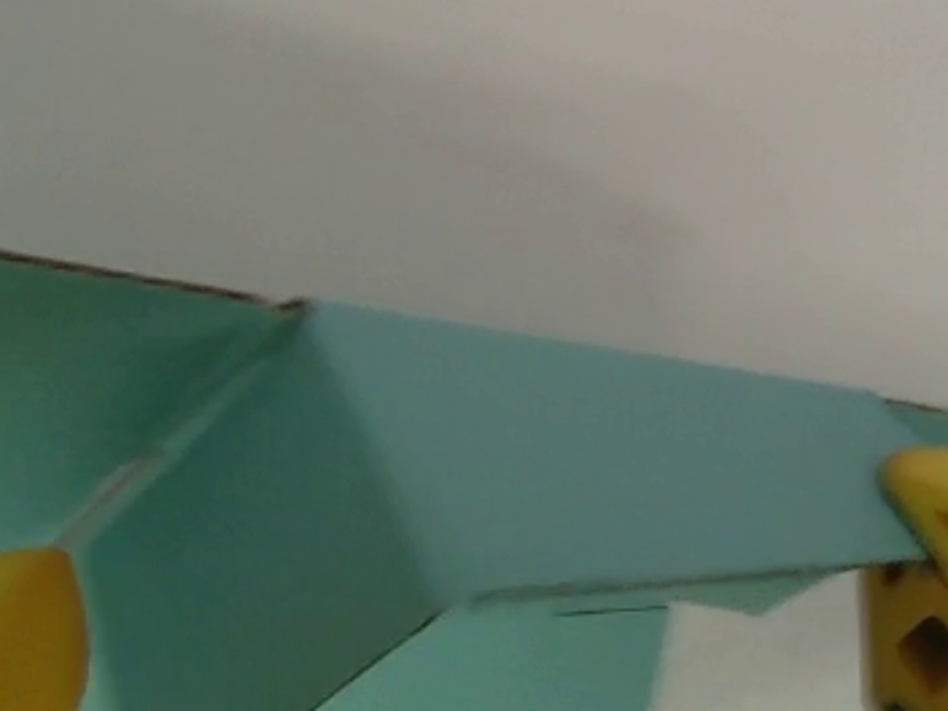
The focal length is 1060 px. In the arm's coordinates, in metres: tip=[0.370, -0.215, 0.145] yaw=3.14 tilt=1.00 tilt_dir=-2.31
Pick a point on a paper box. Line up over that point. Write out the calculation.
Paper box: pixel (475, 478)
Going straight down, the gripper lands at: (413, 581)
Error right in the picture ≈ 0.012 m
Error up in the picture ≈ 0.010 m
Picture right, in the arm's axes = (cos(yaw), sin(yaw)) = (cos(3.14), sin(3.14)) = (-1.000, 0.002)
Picture up, in the arm's axes = (-sin(yaw), cos(yaw)) = (-0.002, -1.000)
Move = error right × picture right + error up × picture up = 0.012 × (-1.000, 0.002) + 0.010 × (-0.002, -1.000) = (-0.012, -0.010) m
New position = tip + move = (0.370, -0.215) + (-0.012, -0.010) = (0.358, -0.225) m
Distance to move = √((-0.012)² + (-0.010)²) = 0.016 m
Lined up before moving (within 0.02 m)? 0.016 < 0.02, so yes
